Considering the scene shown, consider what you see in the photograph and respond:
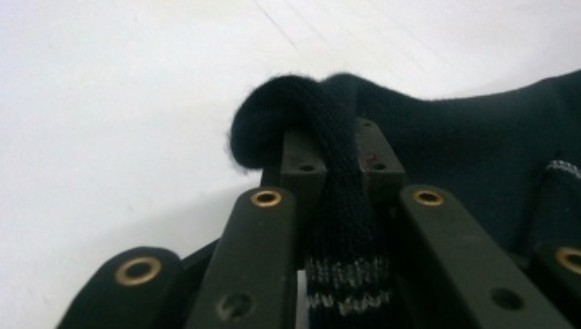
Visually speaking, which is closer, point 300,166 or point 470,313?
point 470,313

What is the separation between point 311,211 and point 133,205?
120 mm

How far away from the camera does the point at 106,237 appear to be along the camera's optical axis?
0.539ft

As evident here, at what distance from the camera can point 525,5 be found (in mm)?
425

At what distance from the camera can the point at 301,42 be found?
0.978 ft

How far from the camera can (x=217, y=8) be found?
0.323m

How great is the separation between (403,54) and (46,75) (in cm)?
27.0

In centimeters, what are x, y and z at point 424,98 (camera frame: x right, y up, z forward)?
(10.2, 5.0, 26.2)

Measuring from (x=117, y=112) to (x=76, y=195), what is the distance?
6.2 cm

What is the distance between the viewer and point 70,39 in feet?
0.870

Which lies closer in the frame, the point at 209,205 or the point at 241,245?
the point at 241,245

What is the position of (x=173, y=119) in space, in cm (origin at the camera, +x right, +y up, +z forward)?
(-7.1, 2.8, 21.8)

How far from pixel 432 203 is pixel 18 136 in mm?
219

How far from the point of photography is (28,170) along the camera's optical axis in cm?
18.5

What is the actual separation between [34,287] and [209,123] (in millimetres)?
117

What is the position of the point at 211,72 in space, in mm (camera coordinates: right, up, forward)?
(-56, 66, 255)

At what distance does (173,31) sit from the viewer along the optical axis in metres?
0.289

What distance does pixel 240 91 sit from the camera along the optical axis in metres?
0.243

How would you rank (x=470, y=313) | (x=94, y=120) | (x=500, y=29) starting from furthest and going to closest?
(x=500, y=29)
(x=94, y=120)
(x=470, y=313)

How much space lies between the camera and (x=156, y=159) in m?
0.196

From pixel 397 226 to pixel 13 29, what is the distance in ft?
1.028

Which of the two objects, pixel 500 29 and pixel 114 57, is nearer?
pixel 114 57

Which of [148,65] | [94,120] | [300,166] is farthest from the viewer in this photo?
[148,65]
